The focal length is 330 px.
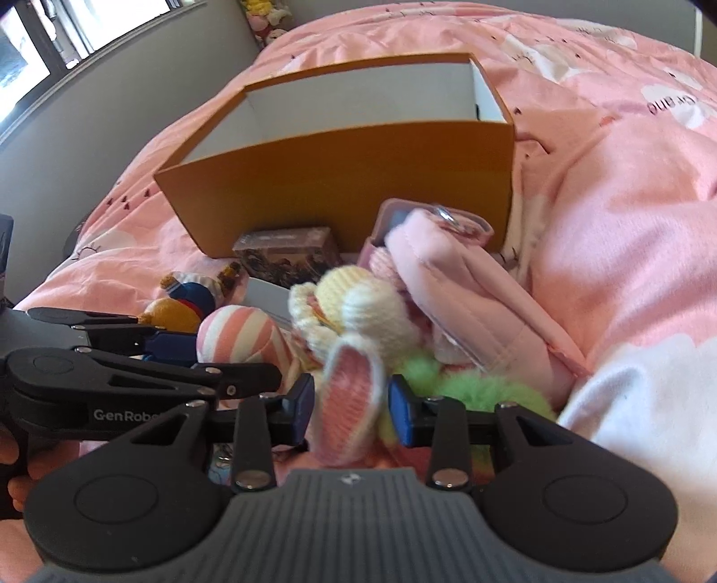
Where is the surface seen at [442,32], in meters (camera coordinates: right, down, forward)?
(0.162, -0.488, 0.443)

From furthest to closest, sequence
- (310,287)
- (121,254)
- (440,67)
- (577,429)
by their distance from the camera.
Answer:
(121,254) > (440,67) > (310,287) > (577,429)

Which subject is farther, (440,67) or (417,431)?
(440,67)

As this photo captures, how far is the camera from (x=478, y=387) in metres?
0.14

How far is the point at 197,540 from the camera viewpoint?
0.125 feet

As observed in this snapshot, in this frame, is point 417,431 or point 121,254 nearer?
point 417,431

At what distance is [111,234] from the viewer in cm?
40.4

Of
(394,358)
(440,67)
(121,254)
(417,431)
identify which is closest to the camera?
(417,431)

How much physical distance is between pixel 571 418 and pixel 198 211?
1.063 ft

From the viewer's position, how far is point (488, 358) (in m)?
0.14

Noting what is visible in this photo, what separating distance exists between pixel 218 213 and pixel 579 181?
0.31 metres

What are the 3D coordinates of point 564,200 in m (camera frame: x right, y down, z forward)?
(0.159, -0.077, 0.206)

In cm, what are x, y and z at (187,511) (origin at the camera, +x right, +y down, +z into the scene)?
(-2.8, 3.5, 4.4)

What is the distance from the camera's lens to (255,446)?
68mm

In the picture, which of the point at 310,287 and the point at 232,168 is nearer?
the point at 310,287

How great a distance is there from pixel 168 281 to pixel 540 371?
10.86 inches

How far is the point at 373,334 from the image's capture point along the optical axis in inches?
6.30

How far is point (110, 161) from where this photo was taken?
105.7 cm

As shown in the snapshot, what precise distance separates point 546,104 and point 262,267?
16.52 inches

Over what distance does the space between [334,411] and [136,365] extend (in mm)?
94

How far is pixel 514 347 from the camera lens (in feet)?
0.44

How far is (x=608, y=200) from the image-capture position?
0.495 feet

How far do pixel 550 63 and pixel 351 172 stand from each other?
484 mm
